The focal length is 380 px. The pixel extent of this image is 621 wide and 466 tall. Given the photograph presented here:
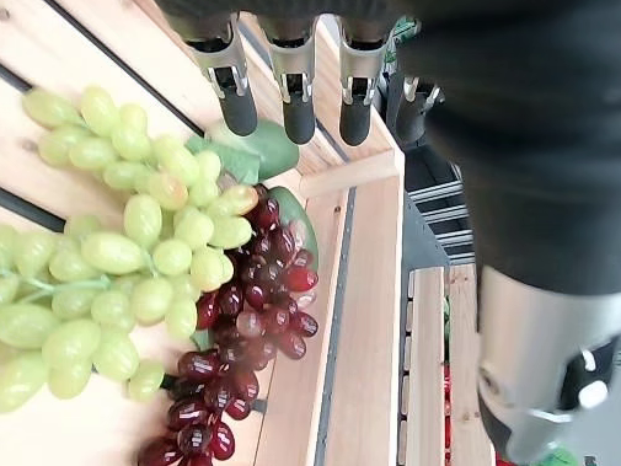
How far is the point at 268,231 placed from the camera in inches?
11.88

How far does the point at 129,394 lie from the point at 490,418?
0.228m

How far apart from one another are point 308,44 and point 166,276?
149 mm

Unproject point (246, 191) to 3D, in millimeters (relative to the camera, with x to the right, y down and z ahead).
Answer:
(-45, -30, 286)

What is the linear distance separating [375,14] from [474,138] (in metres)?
0.036

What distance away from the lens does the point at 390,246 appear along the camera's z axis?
0.362 meters

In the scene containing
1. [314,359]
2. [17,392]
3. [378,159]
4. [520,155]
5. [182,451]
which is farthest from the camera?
[378,159]

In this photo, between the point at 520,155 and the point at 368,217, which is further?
the point at 368,217

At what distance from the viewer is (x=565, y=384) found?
0.224 feet

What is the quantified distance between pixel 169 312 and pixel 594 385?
21.5 centimetres

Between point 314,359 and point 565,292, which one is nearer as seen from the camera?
point 565,292

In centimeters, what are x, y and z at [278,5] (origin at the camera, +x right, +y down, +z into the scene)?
(-0.6, -4.3, 7.7)

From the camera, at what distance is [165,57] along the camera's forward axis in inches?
12.20

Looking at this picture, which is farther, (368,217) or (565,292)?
(368,217)

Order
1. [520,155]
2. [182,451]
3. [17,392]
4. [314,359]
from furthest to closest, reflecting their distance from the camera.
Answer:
[314,359], [182,451], [17,392], [520,155]

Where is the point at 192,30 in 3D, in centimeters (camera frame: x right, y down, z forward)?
(-3.3, -5.7, 11.7)

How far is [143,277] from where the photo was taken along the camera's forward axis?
0.724 ft

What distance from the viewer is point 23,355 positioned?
0.184m

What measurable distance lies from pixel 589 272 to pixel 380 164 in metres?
0.362

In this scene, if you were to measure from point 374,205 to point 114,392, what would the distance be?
270 millimetres

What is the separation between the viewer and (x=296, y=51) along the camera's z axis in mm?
150

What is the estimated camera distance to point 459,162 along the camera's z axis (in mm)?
61

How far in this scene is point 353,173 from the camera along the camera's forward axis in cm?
42.1
